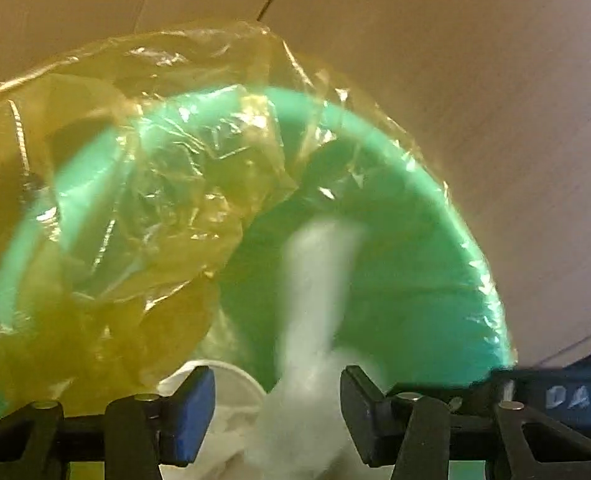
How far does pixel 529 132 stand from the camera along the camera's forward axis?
0.863ft

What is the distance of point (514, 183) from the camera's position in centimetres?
29.3

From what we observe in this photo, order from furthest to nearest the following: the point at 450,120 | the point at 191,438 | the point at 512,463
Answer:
the point at 450,120
the point at 191,438
the point at 512,463

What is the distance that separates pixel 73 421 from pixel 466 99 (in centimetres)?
26.1

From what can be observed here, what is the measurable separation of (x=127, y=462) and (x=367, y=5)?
0.241 meters

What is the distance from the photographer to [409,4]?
22.5 centimetres

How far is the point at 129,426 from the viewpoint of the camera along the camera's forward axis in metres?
0.084

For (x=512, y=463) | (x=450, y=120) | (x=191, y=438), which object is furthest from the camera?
(x=450, y=120)

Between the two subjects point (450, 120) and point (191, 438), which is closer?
point (191, 438)

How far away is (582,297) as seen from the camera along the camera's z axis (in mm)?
354

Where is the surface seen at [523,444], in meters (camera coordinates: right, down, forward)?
(0.041, 0.036, 0.070)

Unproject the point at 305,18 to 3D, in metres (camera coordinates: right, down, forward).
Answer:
(0.006, -0.124, 0.239)

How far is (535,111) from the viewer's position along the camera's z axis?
0.251m

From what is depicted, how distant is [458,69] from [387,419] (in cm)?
21.5

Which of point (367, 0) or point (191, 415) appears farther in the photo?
point (367, 0)

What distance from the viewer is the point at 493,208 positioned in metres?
0.312

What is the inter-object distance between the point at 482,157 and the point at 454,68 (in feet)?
0.218

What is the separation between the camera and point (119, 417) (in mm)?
87

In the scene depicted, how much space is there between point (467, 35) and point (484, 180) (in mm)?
105

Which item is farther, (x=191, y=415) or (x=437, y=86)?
(x=437, y=86)

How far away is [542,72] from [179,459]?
0.879ft

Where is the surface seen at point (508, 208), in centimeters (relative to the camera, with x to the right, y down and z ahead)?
(15.4, -2.4, 30.9)

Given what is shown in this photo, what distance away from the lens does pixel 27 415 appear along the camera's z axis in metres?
0.079
